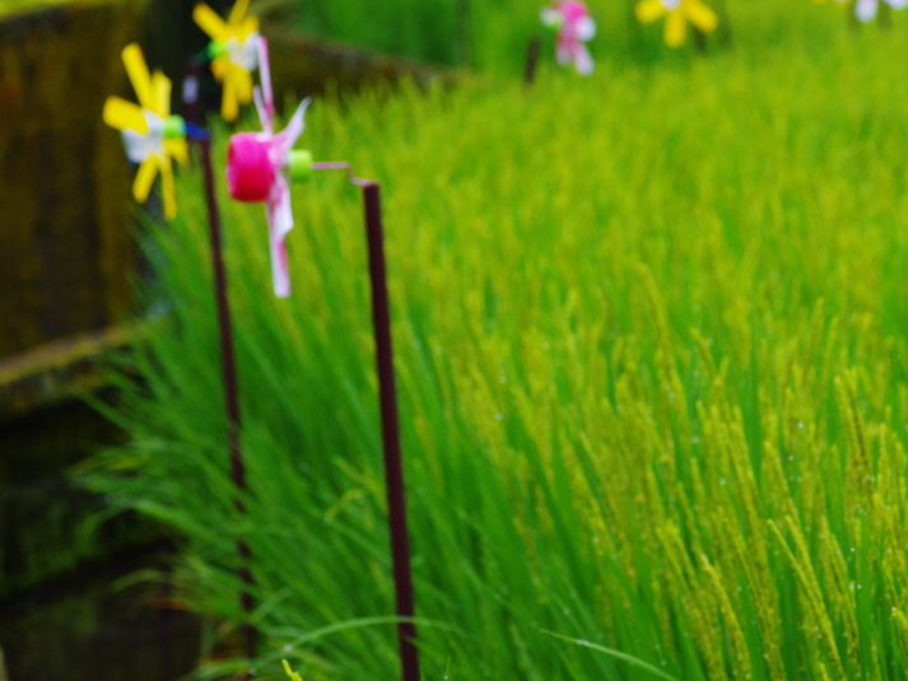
- Work out how far the yellow flower pinwheel at 149,129 is from the camera's viewpoint.
- 252cm.
- Depth-wise, which is further back, the brown wooden stake at 222,346 or the pink pinwheel at 269,173?
- The brown wooden stake.
